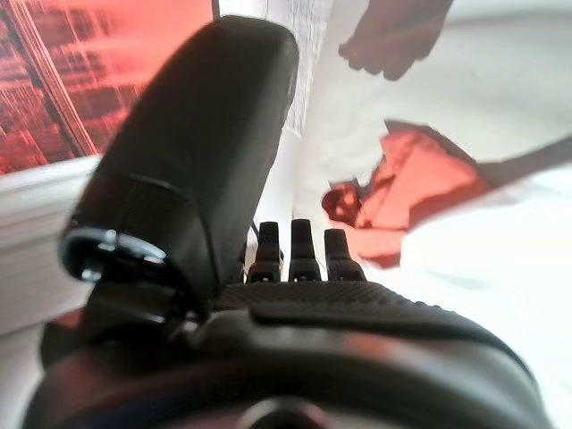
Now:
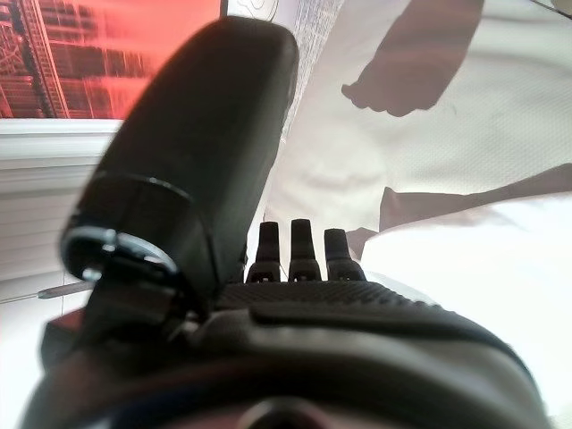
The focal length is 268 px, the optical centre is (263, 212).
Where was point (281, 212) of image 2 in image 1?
[310, 211]
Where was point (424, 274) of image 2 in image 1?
[468, 257]
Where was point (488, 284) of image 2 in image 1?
[537, 257]
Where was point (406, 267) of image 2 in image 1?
[447, 252]
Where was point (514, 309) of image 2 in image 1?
[569, 279]
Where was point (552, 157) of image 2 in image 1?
out of view
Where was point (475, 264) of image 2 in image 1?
[519, 240]
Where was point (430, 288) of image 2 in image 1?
[476, 269]
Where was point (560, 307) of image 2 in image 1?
out of view
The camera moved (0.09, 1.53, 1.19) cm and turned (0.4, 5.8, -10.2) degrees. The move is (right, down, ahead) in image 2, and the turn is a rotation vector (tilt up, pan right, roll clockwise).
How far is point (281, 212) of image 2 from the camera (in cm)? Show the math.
Match in image 1: (310, 211)
Lens distortion: small
With the camera's turn undone = (310, 211) rotated by (-0.4, -5.8, 10.2) degrees = (282, 219)
Parallax in y = 219 − 212 = 7 px, too small to triangulate
Depth by eye ≈ 61.9 cm
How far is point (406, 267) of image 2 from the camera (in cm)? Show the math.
Match in image 1: (447, 252)
Lens distortion: small
With the camera's turn undone = (447, 252) rotated by (-0.4, -5.8, 10.2) degrees = (401, 279)
Parallax in y = 279 − 267 = 12 px
Pixels from centre = 279 − 212 = 67 px
Depth = (focal length × move down − pixels from centre × move ahead) ÷ parallax = (268 × 1.53 − 67 × 1.19) ÷ 12 = (410.04 − 79.73) ÷ 12 = 330.31 ÷ 12 = 27.5 cm
